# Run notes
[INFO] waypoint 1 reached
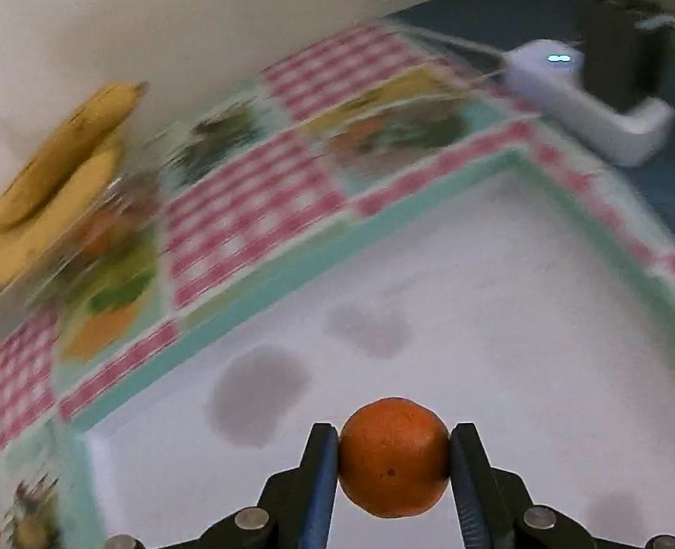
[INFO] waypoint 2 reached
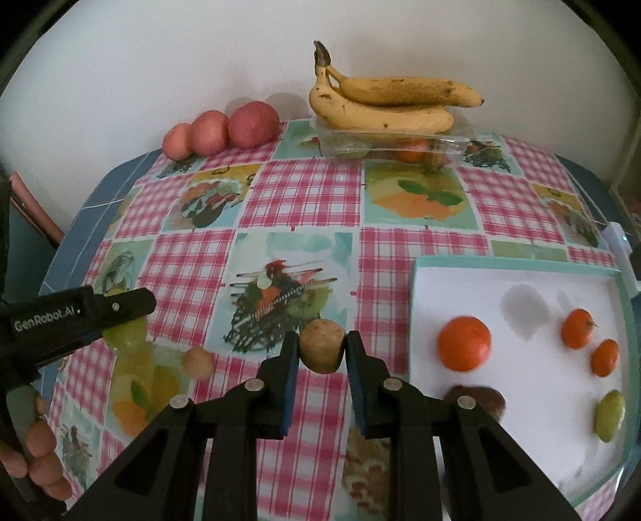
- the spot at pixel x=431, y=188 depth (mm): 232
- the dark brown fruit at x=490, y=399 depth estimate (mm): 109
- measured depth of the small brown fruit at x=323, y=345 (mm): 107
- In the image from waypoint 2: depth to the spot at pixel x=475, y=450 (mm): 44
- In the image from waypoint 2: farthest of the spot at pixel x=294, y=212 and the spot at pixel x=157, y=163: spot at pixel x=157, y=163
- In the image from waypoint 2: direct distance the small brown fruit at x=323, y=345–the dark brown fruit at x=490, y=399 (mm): 113
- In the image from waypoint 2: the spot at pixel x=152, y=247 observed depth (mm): 255
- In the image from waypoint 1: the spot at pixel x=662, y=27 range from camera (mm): 158
